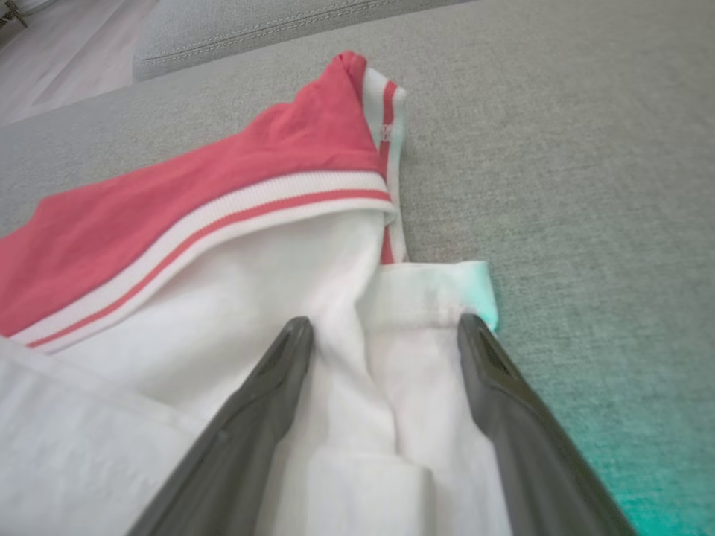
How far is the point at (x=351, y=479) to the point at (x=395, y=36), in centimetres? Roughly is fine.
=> About 22 cm.
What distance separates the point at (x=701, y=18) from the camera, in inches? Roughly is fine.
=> The point at (x=701, y=18) sits about 6 in away.
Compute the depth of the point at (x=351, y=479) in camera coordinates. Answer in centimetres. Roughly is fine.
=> 8 cm or so.
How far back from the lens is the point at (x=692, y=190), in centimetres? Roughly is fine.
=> It's about 10 cm away.
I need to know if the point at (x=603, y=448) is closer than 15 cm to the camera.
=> Yes
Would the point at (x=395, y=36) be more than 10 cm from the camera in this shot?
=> Yes
